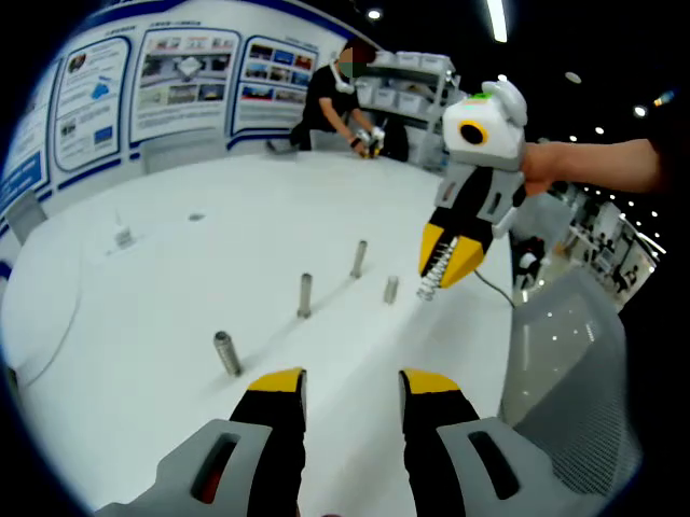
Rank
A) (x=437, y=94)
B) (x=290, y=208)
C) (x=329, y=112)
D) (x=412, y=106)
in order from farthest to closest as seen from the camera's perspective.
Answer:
(x=412, y=106), (x=437, y=94), (x=329, y=112), (x=290, y=208)

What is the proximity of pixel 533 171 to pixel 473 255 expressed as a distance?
5.30 inches

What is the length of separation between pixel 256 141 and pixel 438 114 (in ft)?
6.205

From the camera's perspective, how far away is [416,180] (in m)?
1.131

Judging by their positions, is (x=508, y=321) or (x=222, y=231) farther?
(x=222, y=231)

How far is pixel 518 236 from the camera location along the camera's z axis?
0.919 meters

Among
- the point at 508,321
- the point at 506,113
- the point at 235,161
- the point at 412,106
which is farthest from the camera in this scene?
the point at 412,106

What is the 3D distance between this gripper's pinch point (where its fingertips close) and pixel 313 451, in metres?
0.103

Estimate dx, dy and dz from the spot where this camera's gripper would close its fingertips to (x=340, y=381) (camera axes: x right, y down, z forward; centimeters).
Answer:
(-1.2, 5.6, 8.6)

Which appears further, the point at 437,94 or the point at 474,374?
the point at 437,94

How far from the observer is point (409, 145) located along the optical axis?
2209 millimetres

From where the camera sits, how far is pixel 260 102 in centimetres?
178.9

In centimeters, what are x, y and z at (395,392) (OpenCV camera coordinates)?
(4.6, 12.8, 19.9)

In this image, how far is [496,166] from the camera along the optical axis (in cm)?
16.8

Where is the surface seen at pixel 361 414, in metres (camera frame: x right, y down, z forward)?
(0.012, 0.137, 0.176)

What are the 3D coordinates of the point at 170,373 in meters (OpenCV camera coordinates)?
(-0.174, 0.108, 0.155)

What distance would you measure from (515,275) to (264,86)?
2608 millimetres

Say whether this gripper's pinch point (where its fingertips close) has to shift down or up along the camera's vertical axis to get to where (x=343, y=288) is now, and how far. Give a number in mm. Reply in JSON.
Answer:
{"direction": "up", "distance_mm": 25}

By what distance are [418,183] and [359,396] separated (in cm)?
107.3

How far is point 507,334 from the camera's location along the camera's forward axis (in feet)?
0.948

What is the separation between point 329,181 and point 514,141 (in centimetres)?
67.8

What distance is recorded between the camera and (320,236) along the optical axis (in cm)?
42.5

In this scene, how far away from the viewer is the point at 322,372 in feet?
0.677

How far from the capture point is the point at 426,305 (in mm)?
318

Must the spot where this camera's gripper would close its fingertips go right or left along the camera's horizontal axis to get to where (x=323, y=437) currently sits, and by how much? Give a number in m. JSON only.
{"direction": "left", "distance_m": 0.024}

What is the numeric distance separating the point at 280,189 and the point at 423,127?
2.326 meters

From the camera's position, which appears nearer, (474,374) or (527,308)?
(474,374)
